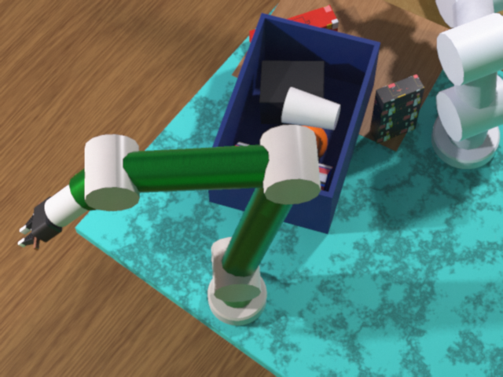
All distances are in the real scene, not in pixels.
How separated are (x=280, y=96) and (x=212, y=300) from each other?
0.45 m

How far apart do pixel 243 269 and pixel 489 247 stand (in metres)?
0.57

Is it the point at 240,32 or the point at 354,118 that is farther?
the point at 240,32

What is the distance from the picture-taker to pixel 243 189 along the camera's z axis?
2444 millimetres

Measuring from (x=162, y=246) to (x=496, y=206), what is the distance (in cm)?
70.5

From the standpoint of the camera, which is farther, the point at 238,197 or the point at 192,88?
the point at 192,88

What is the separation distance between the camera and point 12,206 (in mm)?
3426

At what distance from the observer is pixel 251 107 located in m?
2.65

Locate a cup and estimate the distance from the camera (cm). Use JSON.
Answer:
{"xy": [310, 110], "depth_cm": 243.5}

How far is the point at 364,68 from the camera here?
2607 mm

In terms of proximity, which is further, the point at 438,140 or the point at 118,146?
the point at 438,140

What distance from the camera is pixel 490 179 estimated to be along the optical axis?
256.5 cm

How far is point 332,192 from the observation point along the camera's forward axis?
2363 mm

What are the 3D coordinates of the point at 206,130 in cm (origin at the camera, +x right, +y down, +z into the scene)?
(-9.8, -12.6, 262.5)

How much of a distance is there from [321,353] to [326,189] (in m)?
0.35

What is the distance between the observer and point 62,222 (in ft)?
6.75

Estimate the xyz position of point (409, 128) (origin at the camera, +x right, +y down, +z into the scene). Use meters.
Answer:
(0.342, -0.130, 2.606)

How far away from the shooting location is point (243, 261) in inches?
86.49
